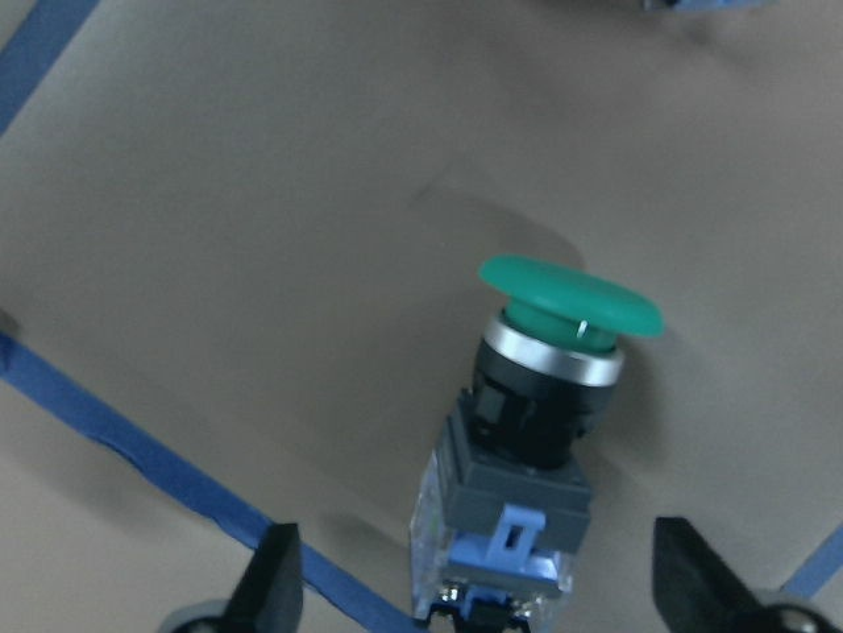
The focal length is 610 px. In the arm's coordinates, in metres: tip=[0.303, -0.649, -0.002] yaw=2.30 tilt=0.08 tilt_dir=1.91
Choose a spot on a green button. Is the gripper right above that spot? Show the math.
Green button: at (553, 381)
Going straight down, the gripper lands at: (472, 538)
Gap right in the image ≈ 0.011 m
Gap up in the image ≈ 0.050 m
Image right, in the arm's axes = (cos(yaw), sin(yaw)) = (cos(2.30), sin(2.30)) = (-0.666, 0.746)
Image up, in the arm's axes = (-sin(yaw), cos(yaw)) = (-0.746, -0.666)
Move = gap right × image right + gap up × image up = 0.011 × (-0.666, 0.746) + 0.050 × (-0.746, -0.666) = (-0.045, -0.025) m
Goal = tip + move = (0.303, -0.649) + (-0.045, -0.025) = (0.258, -0.674) m
Distance to move = √((-0.045)² + (-0.025)²) = 0.051 m
Lined up (within 0.02 m)? 0.051 ≥ 0.02, so no
